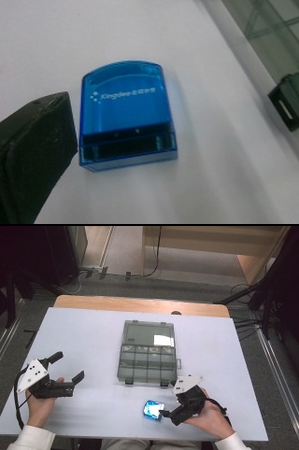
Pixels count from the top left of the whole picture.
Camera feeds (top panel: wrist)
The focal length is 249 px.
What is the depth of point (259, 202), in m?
0.134
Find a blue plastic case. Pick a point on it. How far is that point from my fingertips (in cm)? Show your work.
Where the fingertips would meet: at (199, 119), depth ~ 11.2 cm
Blue plastic case: at (127, 117), depth ~ 13.4 cm
Forward = object depth - fingertip depth = 13.4 - 11.2 = 2.2 cm
Right of the fingertips ~ -3.7 cm
Down from the fingertips ~ 0.0 cm
Total distance = sqrt(forward**2 + right**2 + down**2) = sqrt(2.2**2 + (-3.7)**2 + 0.0**2) = 4.3 cm
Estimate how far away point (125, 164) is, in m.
0.134
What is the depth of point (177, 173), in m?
0.140
